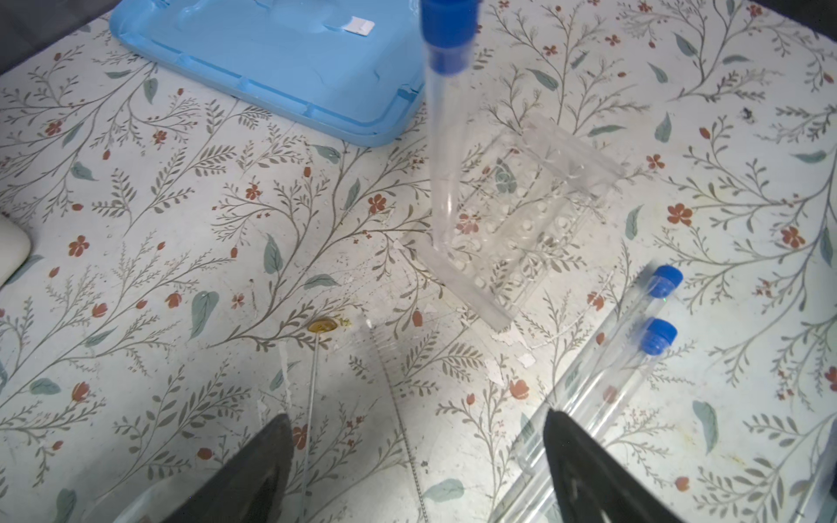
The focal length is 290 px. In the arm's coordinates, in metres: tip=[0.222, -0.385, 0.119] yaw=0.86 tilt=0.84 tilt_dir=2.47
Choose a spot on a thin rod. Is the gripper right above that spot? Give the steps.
Thin rod: pixel (312, 385)
Spot straight below the gripper: (422, 408)
Error right in the image ≈ -0.073 m
Error up in the image ≈ 0.014 m
Image right, in the arm's axes = (cos(yaw), sin(yaw)) = (cos(0.86), sin(0.86)) = (0.652, 0.758)
Image up, in the arm's axes = (-sin(yaw), cos(yaw)) = (-0.758, 0.652)
Move = error right · image right + error up · image up = -0.073 · (0.652, 0.758) + 0.014 · (-0.758, 0.652) = (-0.058, -0.046) m
Goal = tip + move = (0.222, -0.385) + (-0.058, -0.046) = (0.164, -0.431) m
Length of the move = √((-0.058)² + (-0.046)²) = 0.074 m
Lined up (within 0.02 m)? 0.074 ≥ 0.02, so no
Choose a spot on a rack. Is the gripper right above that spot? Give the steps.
Rack: pixel (534, 212)
Spot straight below the gripper: (422, 408)
Error right in the image ≈ 0.090 m
Error up in the image ≈ 0.130 m
Image right, in the arm's axes = (cos(yaw), sin(yaw)) = (cos(0.86), sin(0.86)) = (0.652, 0.758)
Image up, in the arm's axes = (-sin(yaw), cos(yaw)) = (-0.758, 0.652)
Move = error right · image right + error up · image up = 0.090 · (0.652, 0.758) + 0.130 · (-0.758, 0.652) = (-0.040, 0.153) m
Goal = tip + move = (0.222, -0.385) + (-0.040, 0.153) = (0.182, -0.232) m
Length of the move = √((-0.040)² + 0.153²) = 0.158 m
Lined up (within 0.02 m)? 0.158 ≥ 0.02, so no
